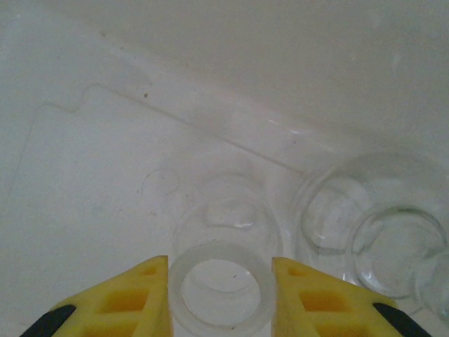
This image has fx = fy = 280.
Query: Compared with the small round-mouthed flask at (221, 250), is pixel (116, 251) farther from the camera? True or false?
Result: True
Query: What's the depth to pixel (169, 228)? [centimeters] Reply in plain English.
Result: The camera sees pixel (169, 228) at a depth of 16.1 centimeters.
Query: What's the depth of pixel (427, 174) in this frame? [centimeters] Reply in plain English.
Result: The camera is separated from pixel (427, 174) by 17.0 centimeters.
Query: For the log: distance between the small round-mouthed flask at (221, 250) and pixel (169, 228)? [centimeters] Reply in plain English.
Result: distance from the small round-mouthed flask at (221, 250) to pixel (169, 228) is roughly 9.4 centimeters
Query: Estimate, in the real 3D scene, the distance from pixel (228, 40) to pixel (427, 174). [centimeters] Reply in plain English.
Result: Measured point to point, pixel (228, 40) and pixel (427, 174) are 14.4 centimeters apart.
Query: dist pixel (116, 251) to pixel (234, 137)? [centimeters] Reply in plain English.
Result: Taking depth into account, pixel (116, 251) and pixel (234, 137) are 9.6 centimeters apart.
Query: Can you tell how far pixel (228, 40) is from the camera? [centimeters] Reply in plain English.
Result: Pixel (228, 40) has a depth from the camera of 14.9 centimeters.
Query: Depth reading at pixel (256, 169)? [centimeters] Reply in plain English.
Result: The depth at pixel (256, 169) is 15.9 centimeters.
